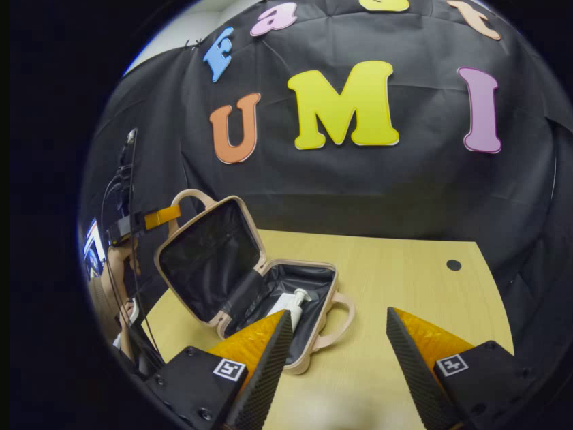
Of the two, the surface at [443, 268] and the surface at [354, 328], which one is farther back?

surface at [443, 268]

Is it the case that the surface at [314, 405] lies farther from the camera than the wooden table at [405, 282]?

Nope

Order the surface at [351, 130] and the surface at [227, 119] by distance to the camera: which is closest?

surface at [351, 130]

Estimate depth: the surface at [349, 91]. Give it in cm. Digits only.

59.6

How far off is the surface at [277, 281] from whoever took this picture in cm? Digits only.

62.3

